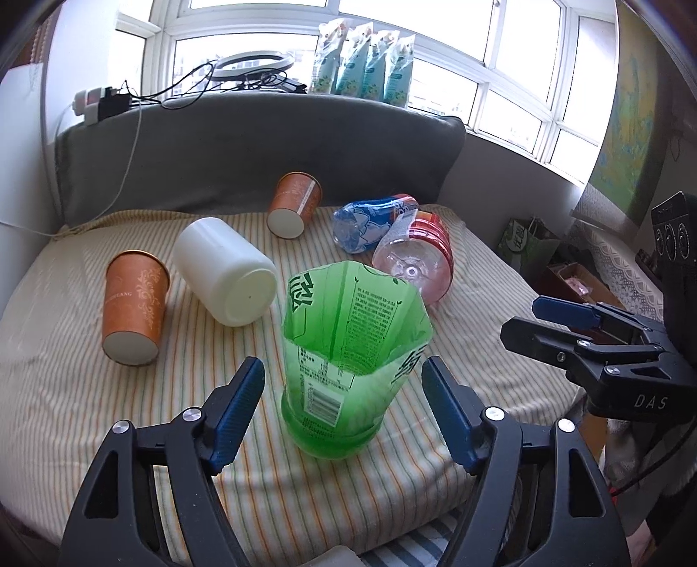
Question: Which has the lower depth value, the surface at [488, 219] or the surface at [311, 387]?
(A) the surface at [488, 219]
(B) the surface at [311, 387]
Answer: B

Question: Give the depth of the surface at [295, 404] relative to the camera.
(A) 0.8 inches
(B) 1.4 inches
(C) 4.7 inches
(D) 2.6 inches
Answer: C

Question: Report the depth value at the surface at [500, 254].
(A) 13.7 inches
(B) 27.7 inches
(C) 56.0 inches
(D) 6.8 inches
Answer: B

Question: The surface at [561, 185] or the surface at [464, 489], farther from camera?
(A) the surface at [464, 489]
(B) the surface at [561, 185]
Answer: B

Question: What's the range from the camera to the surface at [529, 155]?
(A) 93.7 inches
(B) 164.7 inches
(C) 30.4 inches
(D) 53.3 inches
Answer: D

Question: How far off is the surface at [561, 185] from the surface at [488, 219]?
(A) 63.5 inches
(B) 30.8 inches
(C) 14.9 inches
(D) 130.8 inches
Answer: C

